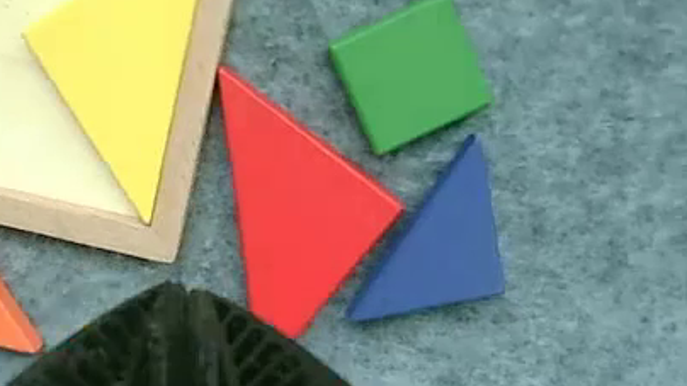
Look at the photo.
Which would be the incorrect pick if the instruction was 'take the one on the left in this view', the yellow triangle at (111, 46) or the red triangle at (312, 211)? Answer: the red triangle
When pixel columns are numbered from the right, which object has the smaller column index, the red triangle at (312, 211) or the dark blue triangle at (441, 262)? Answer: the dark blue triangle
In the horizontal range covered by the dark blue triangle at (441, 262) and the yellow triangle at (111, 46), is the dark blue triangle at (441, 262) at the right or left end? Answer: right
